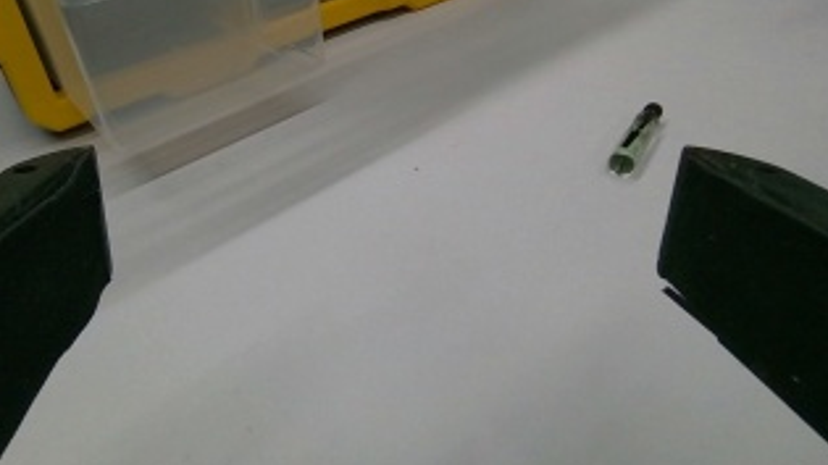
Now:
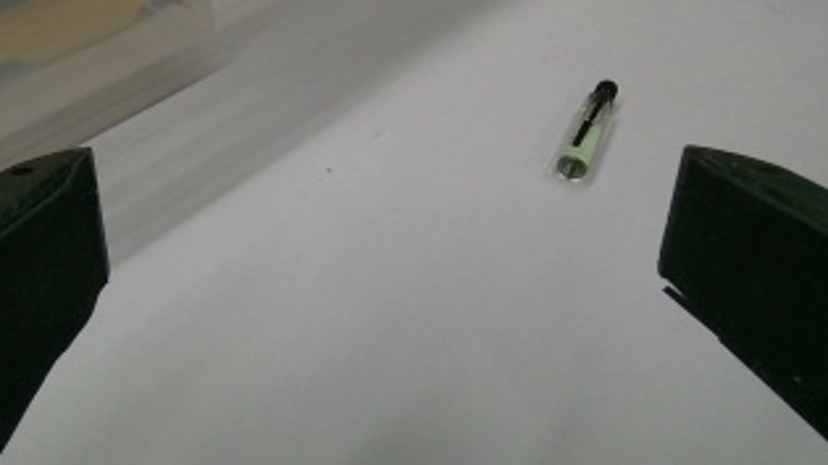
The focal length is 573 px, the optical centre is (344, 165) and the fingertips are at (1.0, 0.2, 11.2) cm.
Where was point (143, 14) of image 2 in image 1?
[264, 61]
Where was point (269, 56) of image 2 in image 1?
[365, 92]
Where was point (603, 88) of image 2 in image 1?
[649, 109]
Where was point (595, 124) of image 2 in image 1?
[642, 133]
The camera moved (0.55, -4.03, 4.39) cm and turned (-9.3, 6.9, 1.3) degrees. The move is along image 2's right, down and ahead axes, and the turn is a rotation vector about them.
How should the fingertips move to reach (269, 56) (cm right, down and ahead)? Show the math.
Match in image 1: (365, 92)
Lens distortion: small
Without the rotation = (365, 92) rotated by (9.3, -6.9, -1.3) degrees = (292, -6)
Parallax in y = -6 - 56 = -62 px
Pixels from centre = -6 - 165 = -171 px
Depth = (focal length · move down - pixels from centre · move ahead) / parallax = (573 · (-4.03) - (-171) · 4.39) / (-62) = (-2309.19 - (-750.69)) / (-62) = -1558.5 / (-62) = 25.1 cm
Right of the camera = (x - centre x) · depth / focal length = (269 - 344) · 25.1 / 573 = -3.3 cm
Down from the camera = (y - centre y) · depth / focal length = (56 - 165) · 25.1 / 573 = -4.8 cm
From the fingertips = (right, down, depth) - fingertips = (-3.3, -4.8, 25.1) - (1.0, 0.2, 11.2) = (-4.3, -5.0, 13.9) cm
Would the fingertips close on that exact spot? no
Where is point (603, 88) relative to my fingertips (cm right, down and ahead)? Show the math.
Match in image 1: (649, 109)
Lens distortion: small
Without the rotation = (649, 109) rotated by (9.3, -6.9, -1.3) degrees = (570, 12)
Parallax in y = 12 - 88 = -76 px
Pixels from centre = 12 - 165 = -153 px
Depth = (focal length · move down - pixels from centre · move ahead) / parallax = (573 · (-4.03) - (-153) · 4.39) / (-76) = (-2309.19 - (-671.67)) / (-76) = -1637.52 / (-76) = 21.5 cm
Right of the camera = (x - centre x) · depth / focal length = (603 - 344) · 21.5 / 573 = 9.7 cm
Down from the camera = (y - centre y) · depth / focal length = (88 - 165) · 21.5 / 573 = -2.9 cm
From the fingertips = (right, down, depth) - fingertips = (9.7, -2.9, 21.5) - (1.0, 0.2, 11.2) = (8.7, -3.1, 10.3) cm
Would the fingertips close on that exact spot? no
